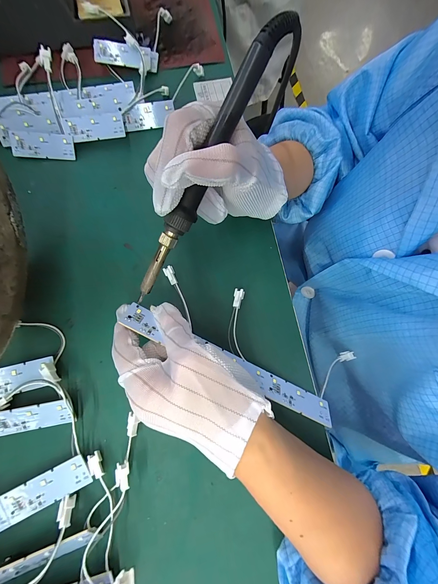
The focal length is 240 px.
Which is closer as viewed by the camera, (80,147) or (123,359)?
(123,359)

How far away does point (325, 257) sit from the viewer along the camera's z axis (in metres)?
0.298

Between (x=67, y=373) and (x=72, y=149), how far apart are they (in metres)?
0.242

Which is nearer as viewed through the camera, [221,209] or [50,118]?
[221,209]

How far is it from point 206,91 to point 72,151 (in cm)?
18.1

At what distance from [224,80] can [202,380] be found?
367mm

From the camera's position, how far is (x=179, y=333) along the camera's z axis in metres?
0.179

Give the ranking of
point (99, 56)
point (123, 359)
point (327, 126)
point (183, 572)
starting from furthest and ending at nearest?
point (99, 56), point (327, 126), point (183, 572), point (123, 359)

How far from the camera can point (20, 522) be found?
18.8cm

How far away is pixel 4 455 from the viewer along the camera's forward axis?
212 mm

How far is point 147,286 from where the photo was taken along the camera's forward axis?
19.1 cm

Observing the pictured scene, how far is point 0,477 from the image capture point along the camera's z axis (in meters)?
0.202

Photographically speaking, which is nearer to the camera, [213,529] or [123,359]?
[123,359]

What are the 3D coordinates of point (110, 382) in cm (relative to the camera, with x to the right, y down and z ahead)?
(-10.1, 8.5, 22.7)

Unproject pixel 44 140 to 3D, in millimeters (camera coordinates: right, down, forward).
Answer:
(-193, -168, 267)

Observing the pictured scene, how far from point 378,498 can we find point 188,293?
0.217 m

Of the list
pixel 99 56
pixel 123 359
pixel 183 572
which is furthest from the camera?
pixel 99 56

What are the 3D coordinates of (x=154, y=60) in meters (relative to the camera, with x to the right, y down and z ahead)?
(-0.083, -0.295, 0.308)

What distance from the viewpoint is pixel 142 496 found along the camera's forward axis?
0.659 feet

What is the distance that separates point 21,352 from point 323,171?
35.1 centimetres

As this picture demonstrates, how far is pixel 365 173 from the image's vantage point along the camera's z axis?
0.748ft

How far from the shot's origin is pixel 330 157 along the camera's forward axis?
0.818 ft

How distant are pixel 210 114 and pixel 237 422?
187 millimetres
